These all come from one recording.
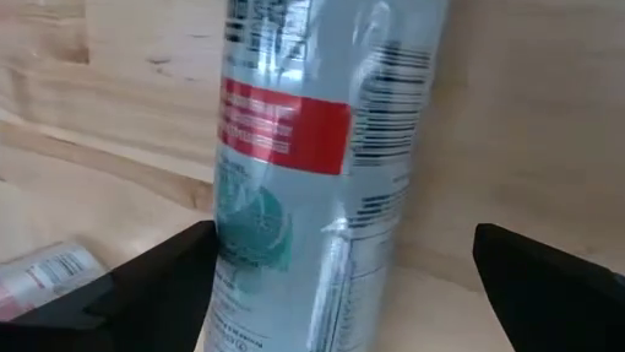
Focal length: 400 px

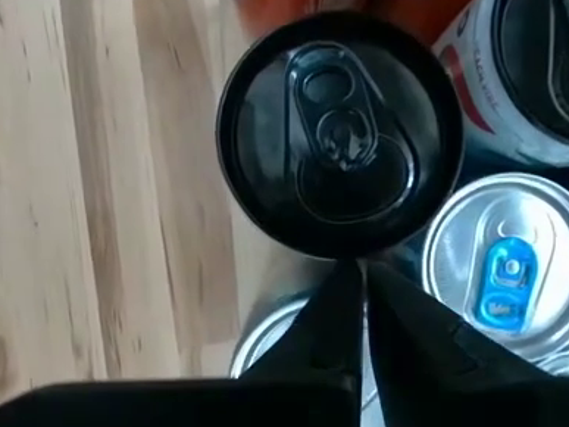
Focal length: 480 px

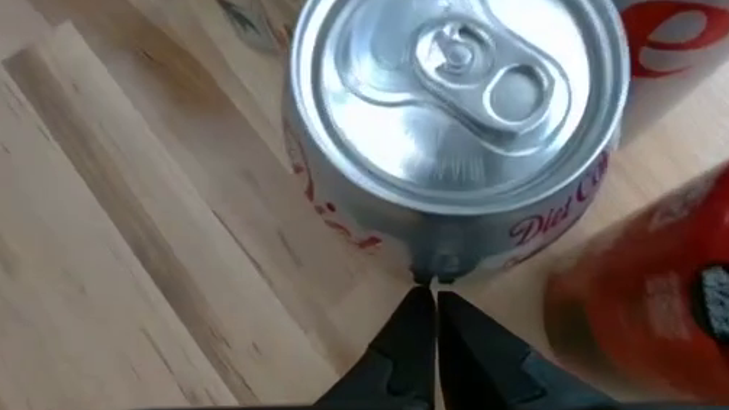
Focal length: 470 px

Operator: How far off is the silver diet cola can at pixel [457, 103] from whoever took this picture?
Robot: 9.0 cm
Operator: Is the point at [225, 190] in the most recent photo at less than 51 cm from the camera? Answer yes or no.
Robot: Yes
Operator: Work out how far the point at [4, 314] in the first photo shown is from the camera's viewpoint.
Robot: 18.3 cm
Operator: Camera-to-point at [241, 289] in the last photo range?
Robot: 23.8 cm
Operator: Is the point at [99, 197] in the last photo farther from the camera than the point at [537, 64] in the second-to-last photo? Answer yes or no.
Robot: Yes
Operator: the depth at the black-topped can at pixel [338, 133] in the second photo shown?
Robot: 10.6 cm
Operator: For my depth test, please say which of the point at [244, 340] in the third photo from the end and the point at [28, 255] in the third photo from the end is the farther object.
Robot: The point at [28, 255] in the third photo from the end
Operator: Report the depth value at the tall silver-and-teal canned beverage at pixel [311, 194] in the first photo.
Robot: 9.4 cm
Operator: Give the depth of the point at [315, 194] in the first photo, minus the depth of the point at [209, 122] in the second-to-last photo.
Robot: -20.7 cm
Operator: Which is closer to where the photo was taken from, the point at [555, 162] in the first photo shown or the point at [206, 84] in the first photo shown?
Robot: The point at [555, 162] in the first photo shown
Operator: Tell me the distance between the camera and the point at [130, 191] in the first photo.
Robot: 21.0 cm
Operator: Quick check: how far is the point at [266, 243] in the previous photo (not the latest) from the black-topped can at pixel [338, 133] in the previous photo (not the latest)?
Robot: 20.1 cm
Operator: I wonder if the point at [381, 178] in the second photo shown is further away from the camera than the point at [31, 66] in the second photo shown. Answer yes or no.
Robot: No
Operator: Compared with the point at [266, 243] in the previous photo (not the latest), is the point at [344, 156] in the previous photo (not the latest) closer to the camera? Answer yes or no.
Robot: Yes
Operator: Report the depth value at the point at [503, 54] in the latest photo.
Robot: 9.2 cm
